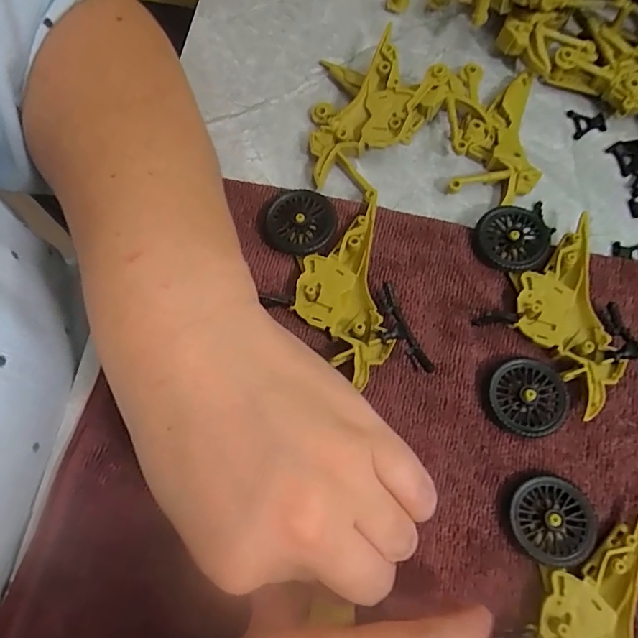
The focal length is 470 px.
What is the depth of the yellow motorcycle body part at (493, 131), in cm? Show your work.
Edge pixels: (511, 80), (511, 204)
True size ≈ 7.3 cm
Size in pixels = 204 − 80 = 124 px
Distance = focal length × true size / size in pixels = 470 × 7.3 / 124 = 27.7 cm
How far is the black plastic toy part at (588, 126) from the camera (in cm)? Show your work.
Edge pixels: (567, 117), (605, 117)
True size ≈ 2.3 cm
Size in pixels = 605 − 567 = 38 px
Distance = focal length × true size / size in pixels = 470 × 2.3 / 38 = 28.4 cm
